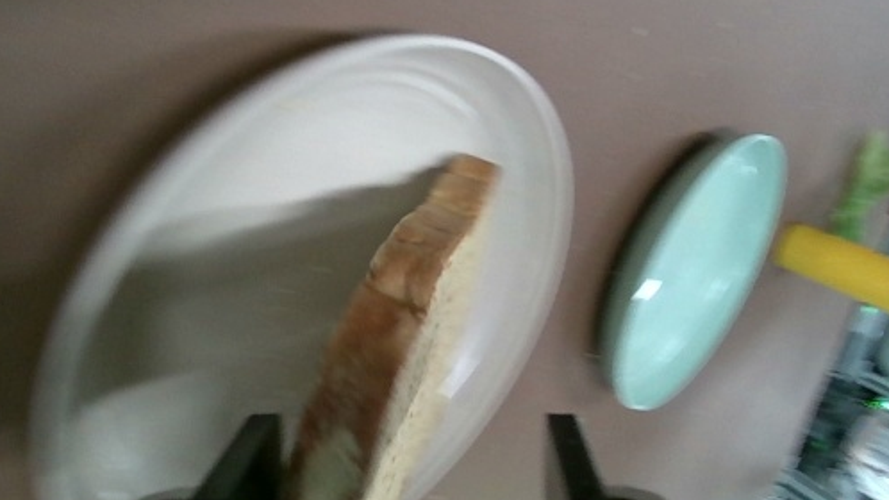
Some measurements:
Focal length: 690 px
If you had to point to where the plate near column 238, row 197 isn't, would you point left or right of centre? Right.
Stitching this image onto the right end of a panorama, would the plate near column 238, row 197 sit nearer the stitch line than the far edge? Yes.
